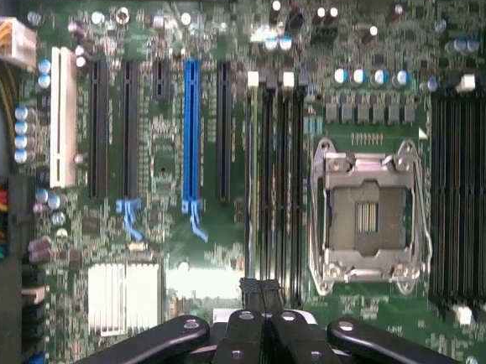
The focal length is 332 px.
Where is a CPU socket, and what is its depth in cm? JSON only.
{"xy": [365, 213], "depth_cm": 22.0}
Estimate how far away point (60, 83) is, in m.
0.205
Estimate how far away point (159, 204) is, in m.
0.220
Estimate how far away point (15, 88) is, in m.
0.214
